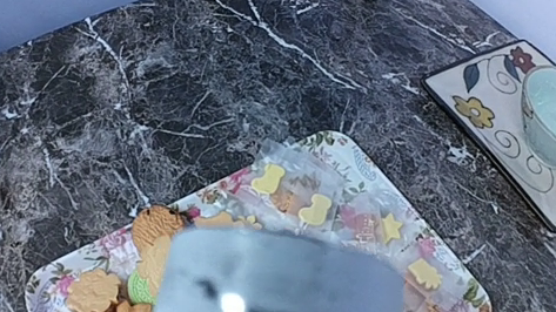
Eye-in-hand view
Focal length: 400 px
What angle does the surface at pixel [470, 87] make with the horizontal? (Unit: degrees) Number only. 11
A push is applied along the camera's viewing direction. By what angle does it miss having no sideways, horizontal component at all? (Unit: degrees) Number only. 36
